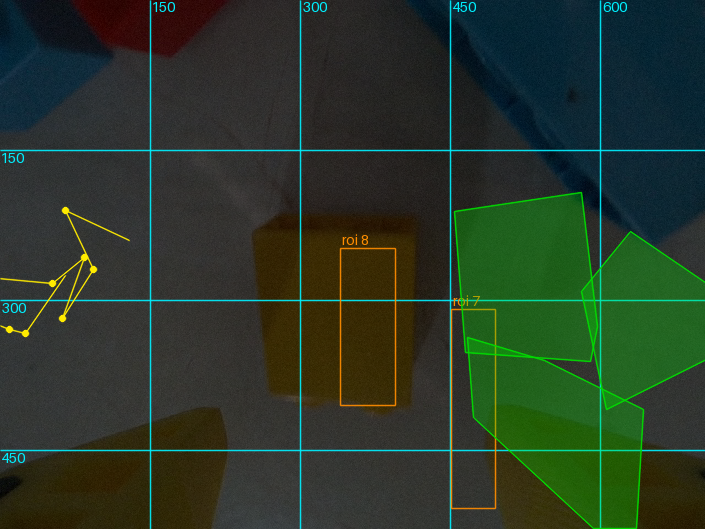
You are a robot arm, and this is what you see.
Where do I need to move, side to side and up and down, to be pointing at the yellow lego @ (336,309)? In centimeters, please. Left 0.4 cm and up 2.7 cm
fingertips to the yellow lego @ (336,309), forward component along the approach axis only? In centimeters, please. 0.6 cm
